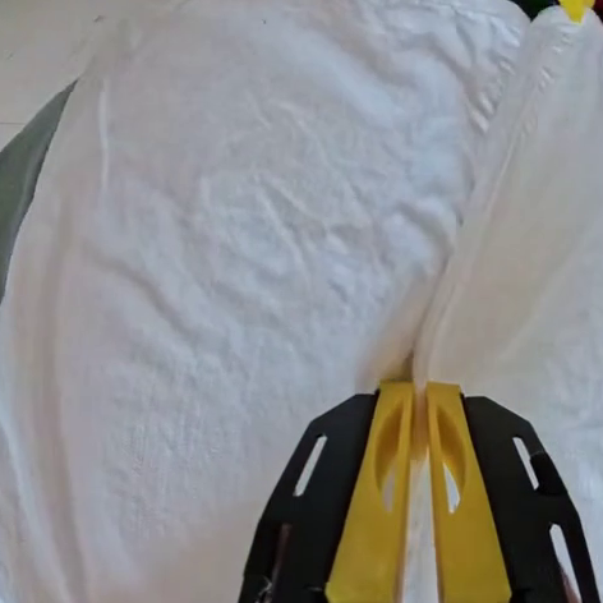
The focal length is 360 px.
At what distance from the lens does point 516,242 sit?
0.671 ft

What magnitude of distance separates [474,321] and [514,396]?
2.14 inches

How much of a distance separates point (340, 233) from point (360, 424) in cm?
13.2

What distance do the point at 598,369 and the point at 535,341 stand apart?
0.063 m

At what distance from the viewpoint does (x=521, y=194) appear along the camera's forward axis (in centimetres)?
21.1

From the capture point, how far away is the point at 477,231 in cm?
20.2

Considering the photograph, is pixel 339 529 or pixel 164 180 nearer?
pixel 339 529

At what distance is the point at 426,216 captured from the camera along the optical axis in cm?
20.2

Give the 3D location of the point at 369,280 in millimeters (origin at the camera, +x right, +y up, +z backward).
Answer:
(36, 12, -194)

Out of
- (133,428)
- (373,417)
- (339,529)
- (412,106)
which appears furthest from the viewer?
(412,106)

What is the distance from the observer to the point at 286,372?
0.187 metres

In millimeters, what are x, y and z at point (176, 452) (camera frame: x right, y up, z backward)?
(-69, -74, -178)

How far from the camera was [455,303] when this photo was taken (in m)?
0.199

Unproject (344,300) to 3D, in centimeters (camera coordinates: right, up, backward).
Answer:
(2.2, 0.1, -19.3)

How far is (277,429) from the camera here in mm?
181

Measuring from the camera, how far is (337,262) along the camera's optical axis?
199 mm

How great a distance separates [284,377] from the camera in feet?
0.613

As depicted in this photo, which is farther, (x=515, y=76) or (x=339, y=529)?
(x=515, y=76)

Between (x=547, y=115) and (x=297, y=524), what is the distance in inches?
12.39

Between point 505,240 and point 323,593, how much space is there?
0.219m

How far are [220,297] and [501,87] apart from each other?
0.238 m

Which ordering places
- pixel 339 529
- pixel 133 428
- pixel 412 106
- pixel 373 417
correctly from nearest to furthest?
1. pixel 339 529
2. pixel 373 417
3. pixel 133 428
4. pixel 412 106

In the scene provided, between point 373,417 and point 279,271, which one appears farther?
point 279,271
